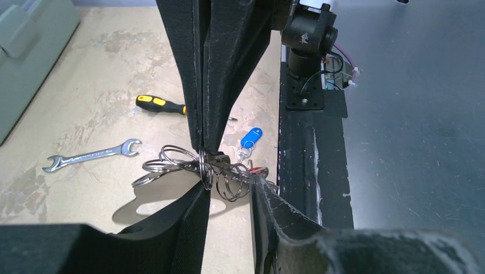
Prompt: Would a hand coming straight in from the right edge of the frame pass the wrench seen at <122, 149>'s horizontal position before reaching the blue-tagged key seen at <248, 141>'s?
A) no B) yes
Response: A

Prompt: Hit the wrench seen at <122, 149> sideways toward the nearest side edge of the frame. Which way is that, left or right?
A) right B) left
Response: B

